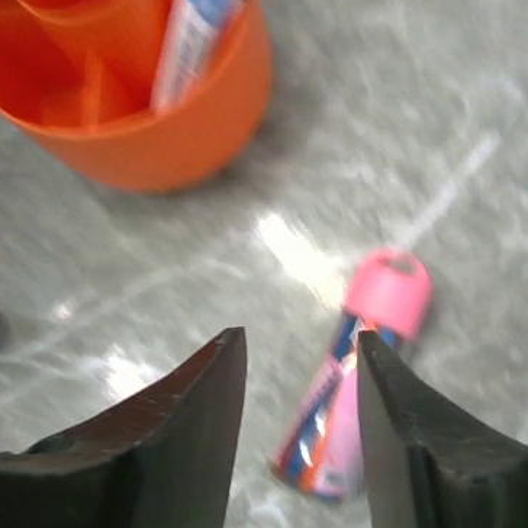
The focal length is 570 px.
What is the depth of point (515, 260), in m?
0.329
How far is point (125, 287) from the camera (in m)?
0.350
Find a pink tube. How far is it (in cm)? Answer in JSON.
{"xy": [334, 428], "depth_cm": 28.1}
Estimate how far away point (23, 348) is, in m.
0.349
